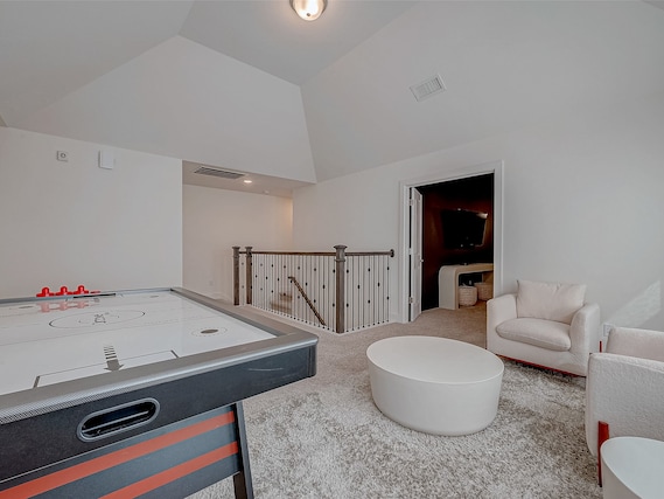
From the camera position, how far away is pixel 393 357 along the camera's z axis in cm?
201

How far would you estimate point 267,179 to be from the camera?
4.99 m

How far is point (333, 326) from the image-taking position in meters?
4.70

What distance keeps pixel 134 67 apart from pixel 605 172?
4515 mm

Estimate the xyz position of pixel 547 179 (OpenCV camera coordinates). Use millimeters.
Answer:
(2167, -703, 2922)

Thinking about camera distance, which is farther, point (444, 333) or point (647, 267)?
point (444, 333)

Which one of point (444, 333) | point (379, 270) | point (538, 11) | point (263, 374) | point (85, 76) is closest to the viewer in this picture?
point (263, 374)

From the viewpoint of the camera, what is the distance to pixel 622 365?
1309 millimetres

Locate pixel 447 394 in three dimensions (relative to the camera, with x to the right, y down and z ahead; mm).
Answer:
(644, 807, 1630)

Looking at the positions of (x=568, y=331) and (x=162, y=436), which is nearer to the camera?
(x=162, y=436)

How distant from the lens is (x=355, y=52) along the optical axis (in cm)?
306

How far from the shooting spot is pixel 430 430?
169 cm

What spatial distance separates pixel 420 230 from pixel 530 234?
154 cm

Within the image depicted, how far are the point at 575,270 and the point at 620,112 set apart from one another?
55.7 inches

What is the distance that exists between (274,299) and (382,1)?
451 cm

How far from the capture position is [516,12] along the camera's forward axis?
2.30 metres

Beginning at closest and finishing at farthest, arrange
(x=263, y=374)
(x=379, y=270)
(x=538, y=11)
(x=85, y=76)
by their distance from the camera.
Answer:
(x=263, y=374)
(x=538, y=11)
(x=85, y=76)
(x=379, y=270)

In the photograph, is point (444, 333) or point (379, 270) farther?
point (379, 270)

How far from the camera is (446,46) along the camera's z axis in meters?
2.68

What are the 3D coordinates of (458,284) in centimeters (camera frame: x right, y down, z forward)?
(222, 62, 516)

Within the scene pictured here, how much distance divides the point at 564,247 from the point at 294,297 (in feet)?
14.0

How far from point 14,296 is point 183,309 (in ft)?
9.20

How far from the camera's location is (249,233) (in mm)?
6361
